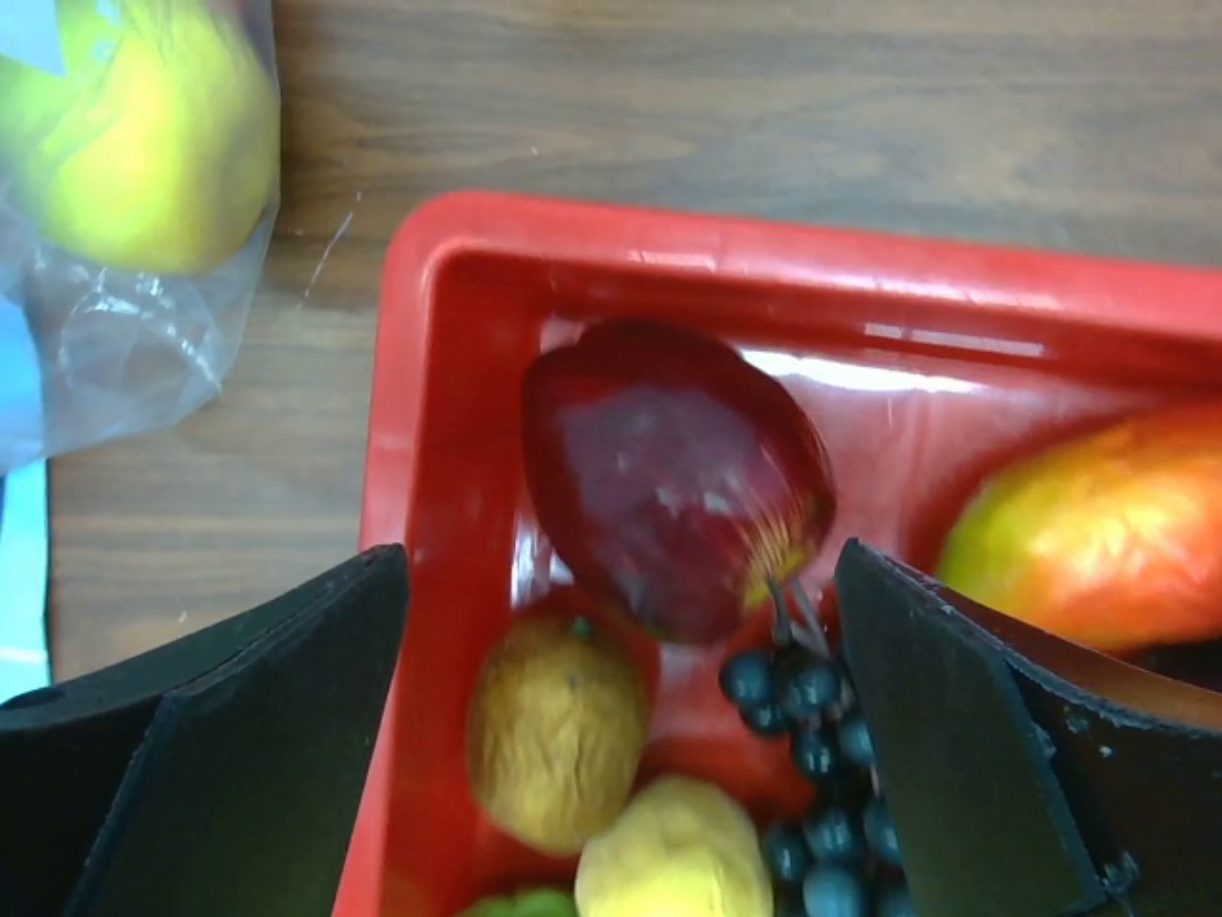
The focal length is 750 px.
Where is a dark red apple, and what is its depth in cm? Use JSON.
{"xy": [680, 476], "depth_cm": 17.0}
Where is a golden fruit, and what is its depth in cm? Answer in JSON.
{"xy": [558, 721], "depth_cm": 21.1}
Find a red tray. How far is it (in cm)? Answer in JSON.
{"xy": [936, 358], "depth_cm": 22.7}
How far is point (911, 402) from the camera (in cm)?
23.1
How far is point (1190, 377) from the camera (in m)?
0.193
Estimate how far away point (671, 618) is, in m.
0.180
